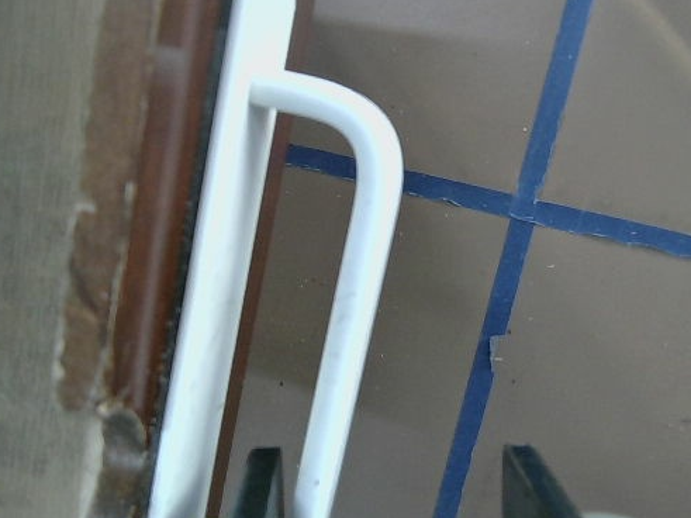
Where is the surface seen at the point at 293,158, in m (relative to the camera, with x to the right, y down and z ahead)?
(-0.023, -0.044, 0.285)

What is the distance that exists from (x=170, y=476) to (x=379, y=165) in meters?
0.081

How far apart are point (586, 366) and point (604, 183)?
2.90 inches

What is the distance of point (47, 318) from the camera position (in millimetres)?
134

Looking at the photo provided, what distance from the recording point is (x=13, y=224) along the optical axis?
132mm

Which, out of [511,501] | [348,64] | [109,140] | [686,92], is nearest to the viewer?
[109,140]

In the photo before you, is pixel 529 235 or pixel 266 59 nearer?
pixel 266 59

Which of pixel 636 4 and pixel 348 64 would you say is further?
pixel 348 64

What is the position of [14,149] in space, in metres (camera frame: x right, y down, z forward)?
(-0.066, -0.022, 0.129)

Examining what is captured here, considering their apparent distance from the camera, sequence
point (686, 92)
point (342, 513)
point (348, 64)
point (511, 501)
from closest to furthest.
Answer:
1. point (511, 501)
2. point (686, 92)
3. point (348, 64)
4. point (342, 513)

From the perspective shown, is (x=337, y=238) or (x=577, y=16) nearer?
(x=577, y=16)

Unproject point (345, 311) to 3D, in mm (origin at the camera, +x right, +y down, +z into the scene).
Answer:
(0, 11, 133)

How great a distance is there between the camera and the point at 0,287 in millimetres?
136

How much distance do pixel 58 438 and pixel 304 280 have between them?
16.0cm

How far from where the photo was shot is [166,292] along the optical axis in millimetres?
134

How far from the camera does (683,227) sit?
24.9 centimetres

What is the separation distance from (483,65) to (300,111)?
0.498 ft

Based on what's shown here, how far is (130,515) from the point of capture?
0.142 metres

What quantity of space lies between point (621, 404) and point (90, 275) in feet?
0.712

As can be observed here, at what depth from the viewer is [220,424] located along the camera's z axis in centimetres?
15.9

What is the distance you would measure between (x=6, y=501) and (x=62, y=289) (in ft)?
0.177

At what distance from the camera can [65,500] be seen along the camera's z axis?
0.467 feet

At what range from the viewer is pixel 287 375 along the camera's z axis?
0.299m
